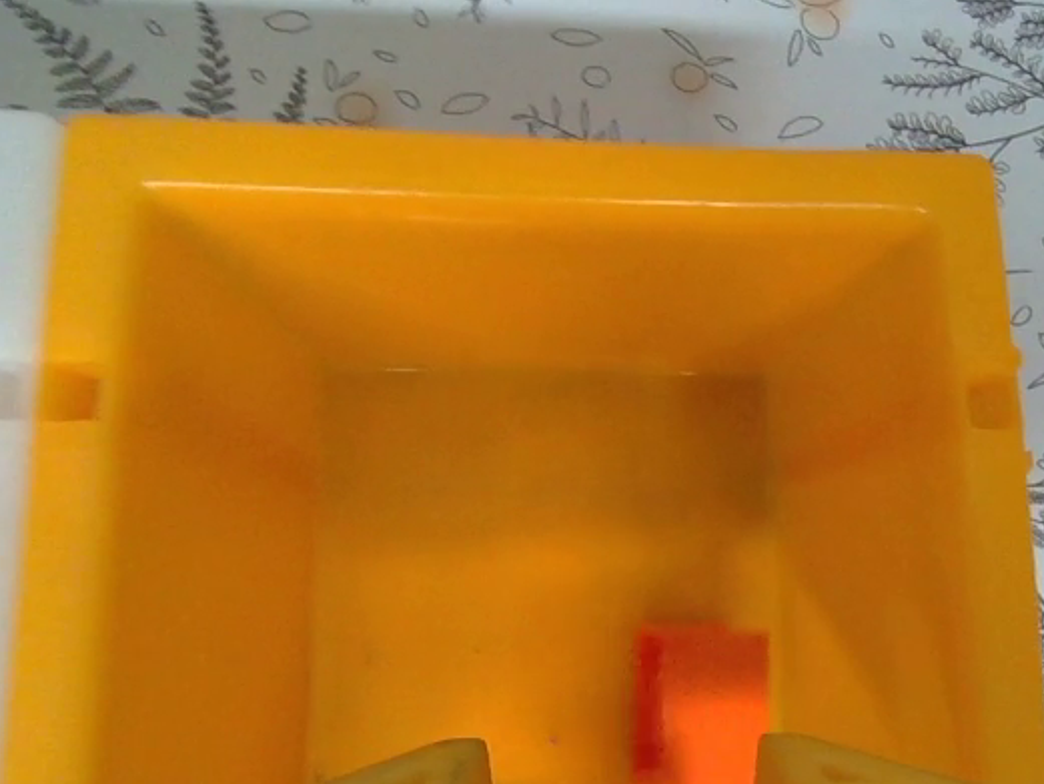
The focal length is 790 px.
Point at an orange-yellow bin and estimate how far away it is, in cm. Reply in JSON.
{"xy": [415, 416], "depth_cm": 16.6}
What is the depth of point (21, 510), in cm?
8.6
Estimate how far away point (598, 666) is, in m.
0.164
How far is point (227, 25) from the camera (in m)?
0.180
